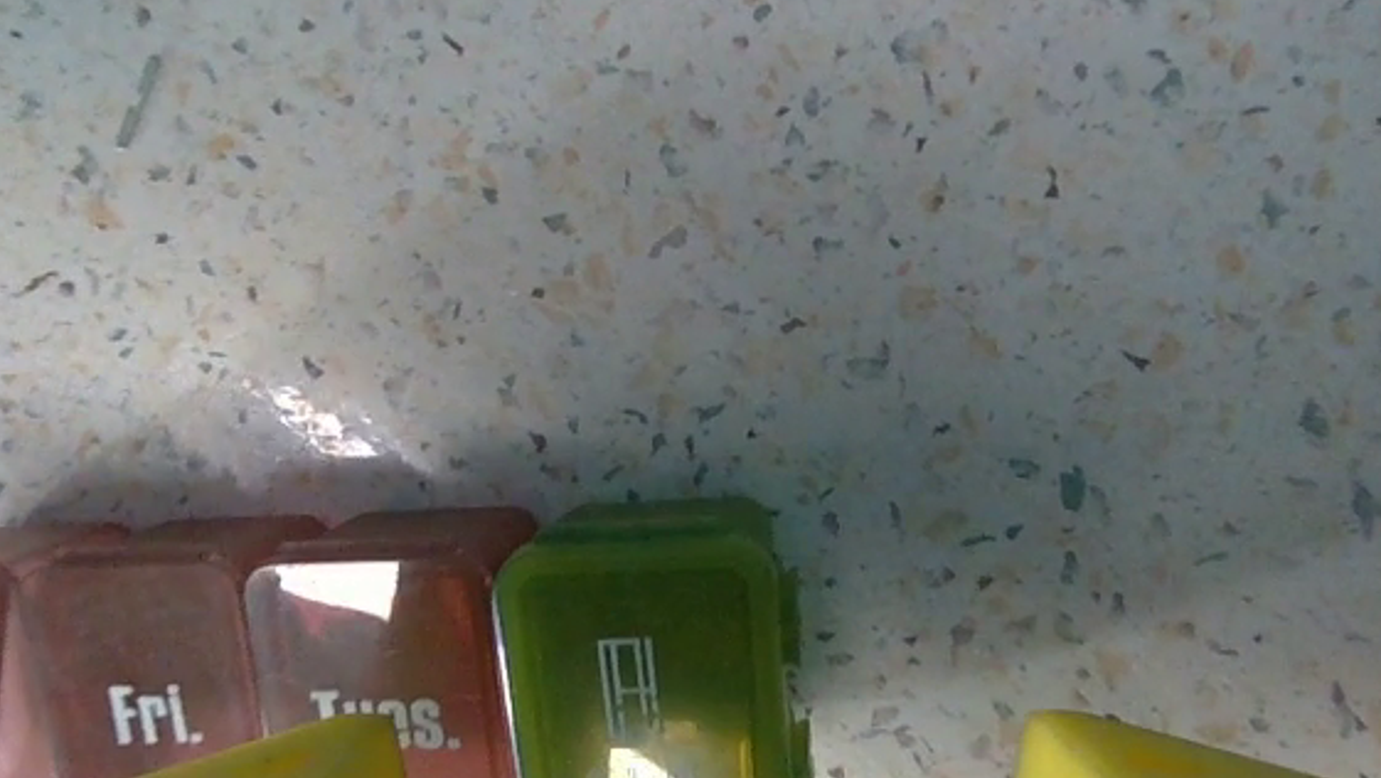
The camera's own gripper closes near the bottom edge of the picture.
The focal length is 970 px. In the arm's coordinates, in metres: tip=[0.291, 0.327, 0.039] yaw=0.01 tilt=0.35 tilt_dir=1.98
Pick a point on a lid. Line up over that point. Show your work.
Lid: at (643, 614)
Where the gripper would land: (711, 746)
Gap right in the image ≈ -0.007 m
Gap up in the image ≈ 0.013 m
Image right, in the arm's axes = (cos(yaw), sin(yaw)) = (cos(0.01), sin(0.01)) = (1.000, 0.010)
Image up, in the arm's axes = (-sin(yaw), cos(yaw)) = (-0.010, 1.000)
Move = gap right · image right + gap up · image up = -0.007 · (1.000, 0.010) + 0.013 · (-0.010, 1.000) = (-0.007, 0.013) m
New position = tip + move = (0.291, 0.327) + (-0.007, 0.013) = (0.284, 0.340) m
Length of the move = √((-0.007)² + 0.013²) = 0.015 m
Lined up before moving (within 0.02 m)? 0.015 < 0.02, so yes
